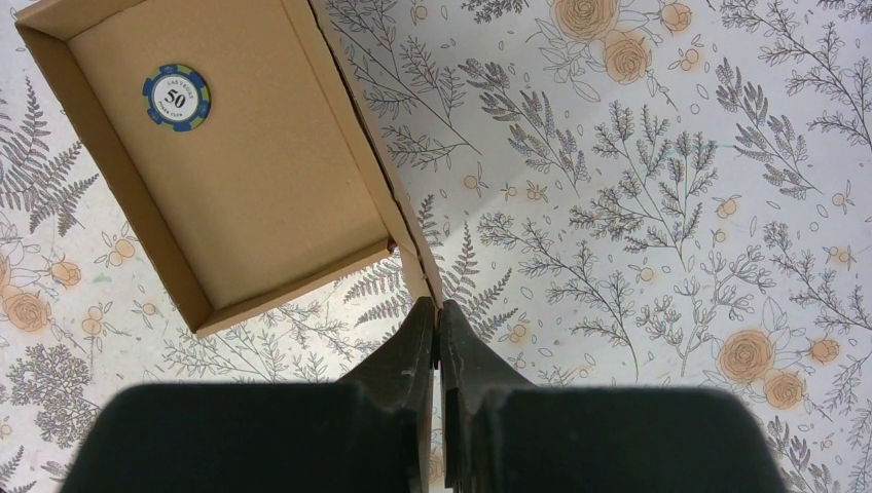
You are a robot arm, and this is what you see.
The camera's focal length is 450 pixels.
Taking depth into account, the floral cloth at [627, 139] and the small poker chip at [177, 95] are 0.283 m apart.
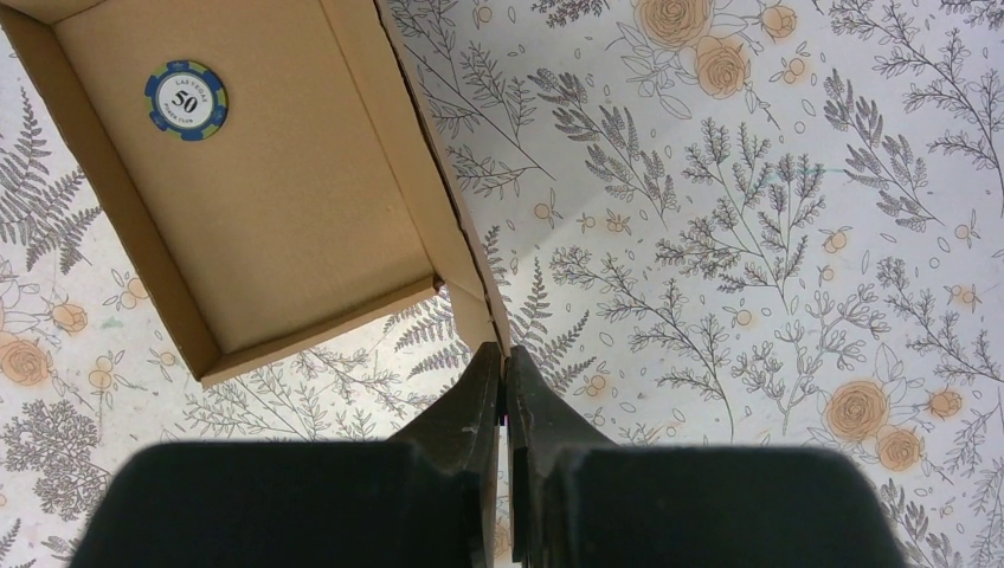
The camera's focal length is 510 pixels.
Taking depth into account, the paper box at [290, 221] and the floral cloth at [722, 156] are 0.242 m apart.
